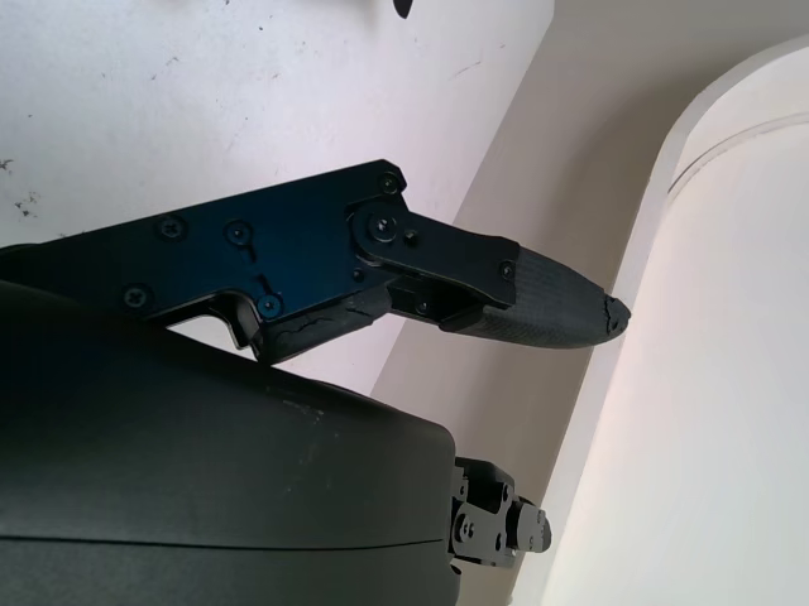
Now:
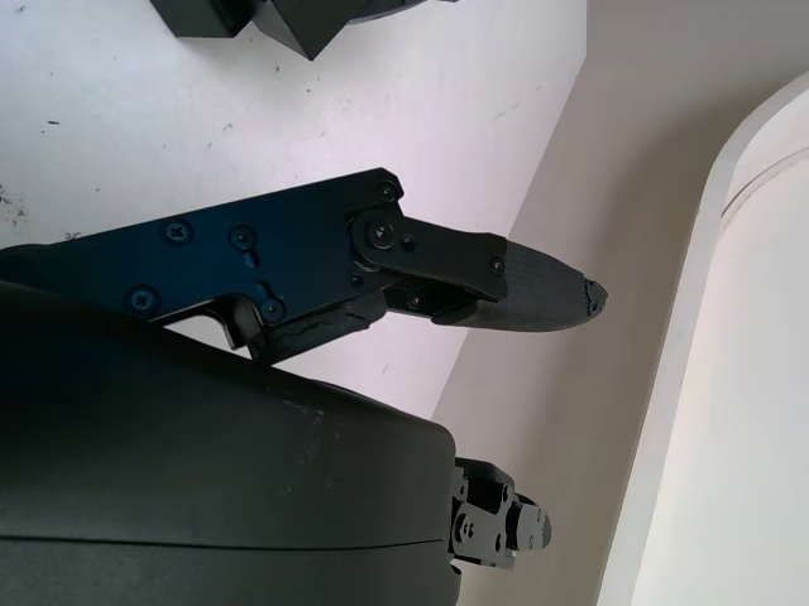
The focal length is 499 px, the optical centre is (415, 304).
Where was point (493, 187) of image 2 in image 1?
[452, 145]
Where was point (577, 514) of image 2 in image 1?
[516, 465]
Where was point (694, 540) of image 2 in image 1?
[621, 490]
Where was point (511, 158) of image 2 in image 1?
[471, 117]
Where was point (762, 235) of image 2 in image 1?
[706, 209]
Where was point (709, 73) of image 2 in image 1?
[671, 45]
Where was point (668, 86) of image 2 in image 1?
[630, 55]
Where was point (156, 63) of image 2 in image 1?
out of view
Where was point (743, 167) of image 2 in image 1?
[694, 141]
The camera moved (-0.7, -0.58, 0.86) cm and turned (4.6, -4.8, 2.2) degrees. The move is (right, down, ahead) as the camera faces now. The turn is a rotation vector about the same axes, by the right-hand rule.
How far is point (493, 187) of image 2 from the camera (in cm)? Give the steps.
Same point in image 1: (452, 145)
Lens distortion: small
Without the rotation = (452, 145) rotated by (-4.6, 4.8, -2.2) degrees = (488, 185)
Shift in x = 488 - 493 = -5 px, too small to triangulate
Estimated depth ~ 70.1 cm
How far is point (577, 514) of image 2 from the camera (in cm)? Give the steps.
Same point in image 1: (516, 465)
Lens distortion: small
Without the rotation = (516, 465) rotated by (-4.6, 4.8, -2.2) degrees = (571, 510)
Shift in x = 571 - 577 = -6 px, too small to triangulate
Estimated depth ~ 83.2 cm
